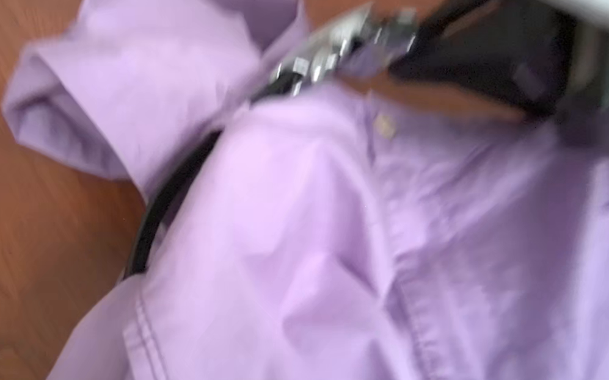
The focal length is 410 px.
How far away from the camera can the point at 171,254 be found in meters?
0.128

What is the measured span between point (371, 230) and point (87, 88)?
145mm

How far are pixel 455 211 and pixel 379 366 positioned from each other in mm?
91

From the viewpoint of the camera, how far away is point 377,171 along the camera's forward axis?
0.738 ft

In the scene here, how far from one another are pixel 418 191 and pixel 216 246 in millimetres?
125

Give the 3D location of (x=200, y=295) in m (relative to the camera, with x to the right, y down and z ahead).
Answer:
(-0.034, 0.032, 0.127)

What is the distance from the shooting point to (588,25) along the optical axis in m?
0.195

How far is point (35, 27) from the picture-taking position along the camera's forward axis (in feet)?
0.952

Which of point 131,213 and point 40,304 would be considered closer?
point 40,304

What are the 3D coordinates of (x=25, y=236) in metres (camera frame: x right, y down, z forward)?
(-0.165, 0.026, 0.213)

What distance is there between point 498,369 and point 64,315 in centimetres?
20.5

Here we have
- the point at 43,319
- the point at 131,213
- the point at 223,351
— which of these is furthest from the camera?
the point at 131,213

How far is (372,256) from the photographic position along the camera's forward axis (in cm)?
18.3

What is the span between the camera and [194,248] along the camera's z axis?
131 millimetres

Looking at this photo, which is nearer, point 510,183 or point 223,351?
point 223,351

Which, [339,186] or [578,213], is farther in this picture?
[578,213]

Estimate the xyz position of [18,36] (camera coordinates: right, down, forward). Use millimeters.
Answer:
(-221, -112, 281)

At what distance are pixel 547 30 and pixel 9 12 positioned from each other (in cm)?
35.0

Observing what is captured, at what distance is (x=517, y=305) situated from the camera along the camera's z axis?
19.6 centimetres

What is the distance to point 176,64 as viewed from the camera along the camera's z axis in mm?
213

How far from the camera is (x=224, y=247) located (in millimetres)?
139

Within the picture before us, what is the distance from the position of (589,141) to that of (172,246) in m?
0.183

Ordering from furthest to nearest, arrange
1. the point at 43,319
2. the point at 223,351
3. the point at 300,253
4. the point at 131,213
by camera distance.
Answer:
the point at 131,213
the point at 43,319
the point at 300,253
the point at 223,351
